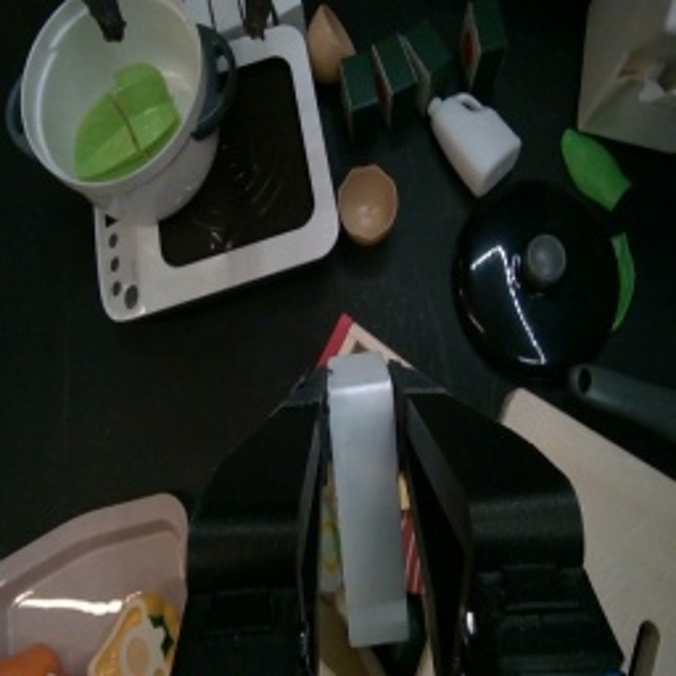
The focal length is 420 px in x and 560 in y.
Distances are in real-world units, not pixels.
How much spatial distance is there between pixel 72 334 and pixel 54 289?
36 millimetres

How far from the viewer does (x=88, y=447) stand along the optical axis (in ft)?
0.984

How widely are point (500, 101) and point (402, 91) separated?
0.297ft

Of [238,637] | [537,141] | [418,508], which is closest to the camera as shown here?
[238,637]

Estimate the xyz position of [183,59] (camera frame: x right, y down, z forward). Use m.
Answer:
(-0.107, -0.141, 0.280)

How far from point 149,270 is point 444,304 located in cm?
21.2

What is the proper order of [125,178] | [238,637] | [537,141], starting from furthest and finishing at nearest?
[537,141] > [125,178] > [238,637]

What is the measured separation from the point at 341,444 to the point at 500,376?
20.5cm

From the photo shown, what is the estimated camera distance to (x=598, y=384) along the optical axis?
0.261 metres

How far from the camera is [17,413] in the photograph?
30.9cm

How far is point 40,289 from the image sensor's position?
330mm

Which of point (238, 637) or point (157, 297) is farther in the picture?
point (157, 297)

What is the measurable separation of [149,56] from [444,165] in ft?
0.738

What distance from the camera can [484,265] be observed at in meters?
0.295

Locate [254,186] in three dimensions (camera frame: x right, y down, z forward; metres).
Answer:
(-0.062, -0.081, 0.299)

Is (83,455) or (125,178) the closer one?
(125,178)

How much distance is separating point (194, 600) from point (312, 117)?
0.282 metres

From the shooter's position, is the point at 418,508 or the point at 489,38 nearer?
the point at 418,508

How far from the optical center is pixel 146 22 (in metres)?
0.276

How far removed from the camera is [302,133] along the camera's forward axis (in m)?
0.305

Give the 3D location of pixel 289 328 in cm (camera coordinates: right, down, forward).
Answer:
(-3.8, -0.4, 30.8)

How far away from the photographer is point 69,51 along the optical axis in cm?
27.6

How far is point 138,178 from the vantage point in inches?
9.62
